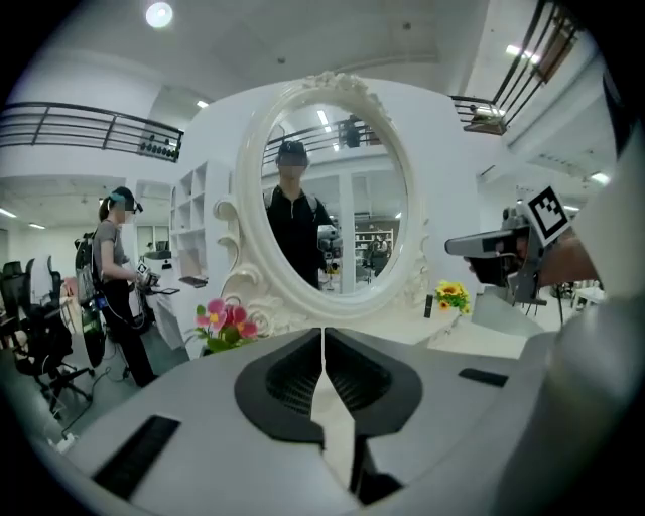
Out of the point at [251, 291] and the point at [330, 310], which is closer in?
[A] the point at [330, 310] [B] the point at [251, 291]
B
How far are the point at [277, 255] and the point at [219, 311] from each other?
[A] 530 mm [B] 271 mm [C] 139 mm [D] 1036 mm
C
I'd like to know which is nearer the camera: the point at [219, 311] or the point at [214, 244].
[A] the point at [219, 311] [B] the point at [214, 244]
A
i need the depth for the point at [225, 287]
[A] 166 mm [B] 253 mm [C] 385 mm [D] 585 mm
B
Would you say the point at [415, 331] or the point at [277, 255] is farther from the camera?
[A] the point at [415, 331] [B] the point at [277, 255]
A
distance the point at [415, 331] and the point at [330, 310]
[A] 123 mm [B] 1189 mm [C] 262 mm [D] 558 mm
C
